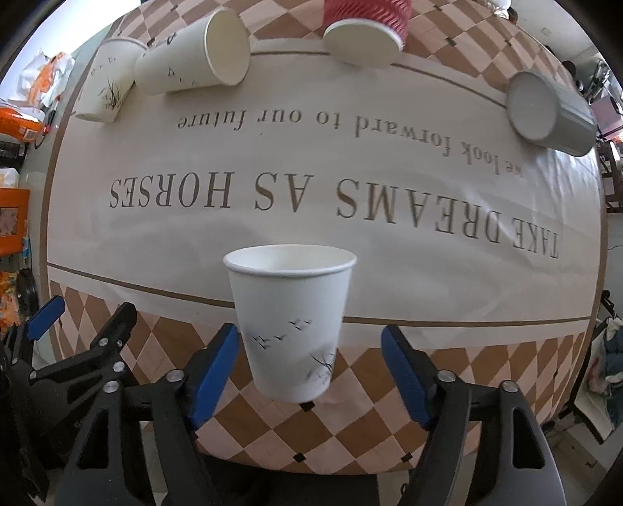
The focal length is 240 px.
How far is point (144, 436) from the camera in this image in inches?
5.95

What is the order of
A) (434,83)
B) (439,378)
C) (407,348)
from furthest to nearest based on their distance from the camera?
(434,83) → (407,348) → (439,378)

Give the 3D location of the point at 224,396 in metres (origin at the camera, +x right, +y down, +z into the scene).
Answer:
(-0.079, 0.123, 0.191)

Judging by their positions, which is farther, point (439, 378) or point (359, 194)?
point (359, 194)

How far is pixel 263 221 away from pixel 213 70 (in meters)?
0.125

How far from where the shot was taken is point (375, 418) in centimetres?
18.8

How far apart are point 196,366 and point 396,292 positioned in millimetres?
147

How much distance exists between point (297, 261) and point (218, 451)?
245 millimetres

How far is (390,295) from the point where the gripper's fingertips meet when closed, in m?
0.077

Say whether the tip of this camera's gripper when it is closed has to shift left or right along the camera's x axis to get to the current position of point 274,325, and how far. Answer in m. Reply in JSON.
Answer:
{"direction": "left", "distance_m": 0.018}

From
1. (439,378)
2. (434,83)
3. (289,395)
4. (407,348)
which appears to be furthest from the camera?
(434,83)

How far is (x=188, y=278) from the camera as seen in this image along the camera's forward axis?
0.591ft

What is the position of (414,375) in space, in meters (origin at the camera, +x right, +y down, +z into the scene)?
(0.037, 0.039, 0.072)

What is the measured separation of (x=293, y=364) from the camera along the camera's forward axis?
0.397ft

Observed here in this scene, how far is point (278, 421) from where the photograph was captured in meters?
0.192

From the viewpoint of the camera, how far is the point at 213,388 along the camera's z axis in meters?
0.076

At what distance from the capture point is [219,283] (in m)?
0.180

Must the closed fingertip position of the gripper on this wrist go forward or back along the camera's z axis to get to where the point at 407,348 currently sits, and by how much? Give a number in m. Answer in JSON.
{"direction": "back", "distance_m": 0.042}

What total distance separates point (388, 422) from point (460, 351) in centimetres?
9.7

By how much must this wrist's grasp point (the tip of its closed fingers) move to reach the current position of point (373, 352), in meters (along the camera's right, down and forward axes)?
(0.051, 0.034, 0.052)

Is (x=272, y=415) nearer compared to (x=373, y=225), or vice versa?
(x=373, y=225)

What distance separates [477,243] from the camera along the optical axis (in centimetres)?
16.8

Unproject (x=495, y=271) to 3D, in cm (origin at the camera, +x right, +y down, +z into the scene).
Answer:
(16.7, 0.6, 17.0)

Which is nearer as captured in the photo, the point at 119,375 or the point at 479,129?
the point at 119,375

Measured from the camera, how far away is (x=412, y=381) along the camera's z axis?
2.83 inches

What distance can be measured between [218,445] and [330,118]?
1.121 ft

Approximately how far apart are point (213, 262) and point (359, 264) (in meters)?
0.112
